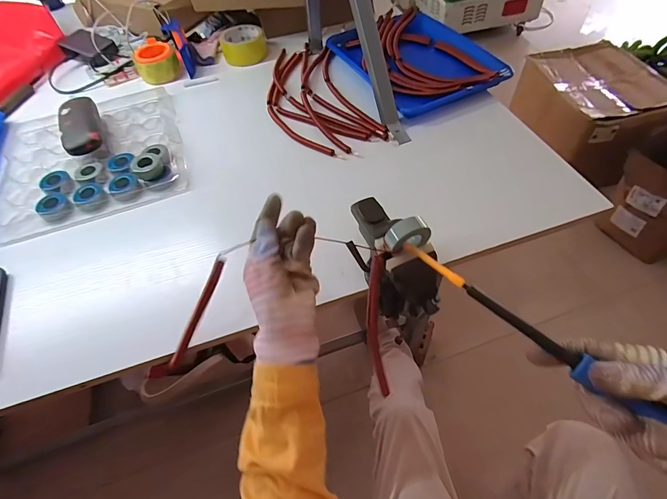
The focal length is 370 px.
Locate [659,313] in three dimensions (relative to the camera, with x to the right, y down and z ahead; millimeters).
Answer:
(1125, 221, 1288)

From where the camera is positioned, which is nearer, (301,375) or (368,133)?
(301,375)

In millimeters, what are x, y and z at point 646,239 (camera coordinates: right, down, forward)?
(1042, -34, 1242)

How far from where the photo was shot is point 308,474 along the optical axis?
335mm

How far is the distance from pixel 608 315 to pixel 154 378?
1.486m

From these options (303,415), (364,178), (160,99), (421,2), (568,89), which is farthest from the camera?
(421,2)

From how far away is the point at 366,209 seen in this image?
0.454 m

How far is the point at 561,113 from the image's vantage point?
1302 mm

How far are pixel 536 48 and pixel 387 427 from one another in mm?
2432

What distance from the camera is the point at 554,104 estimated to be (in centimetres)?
132.9

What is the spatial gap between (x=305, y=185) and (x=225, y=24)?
1.745 ft

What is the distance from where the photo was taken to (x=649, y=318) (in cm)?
129.5

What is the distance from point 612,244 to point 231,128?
1.387 metres

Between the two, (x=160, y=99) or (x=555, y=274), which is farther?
(x=555, y=274)

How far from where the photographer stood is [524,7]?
2.010 metres

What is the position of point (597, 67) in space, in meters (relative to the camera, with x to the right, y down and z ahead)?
(0.994, -0.687, 1.404)

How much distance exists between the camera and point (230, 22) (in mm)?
877

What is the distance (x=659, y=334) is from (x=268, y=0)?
1597 mm

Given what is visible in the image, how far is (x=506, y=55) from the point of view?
88.61 inches

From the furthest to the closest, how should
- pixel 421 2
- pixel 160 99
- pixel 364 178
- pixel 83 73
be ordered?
pixel 421 2 → pixel 83 73 → pixel 160 99 → pixel 364 178

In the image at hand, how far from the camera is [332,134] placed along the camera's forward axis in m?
0.634

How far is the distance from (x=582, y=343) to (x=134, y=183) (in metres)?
0.628
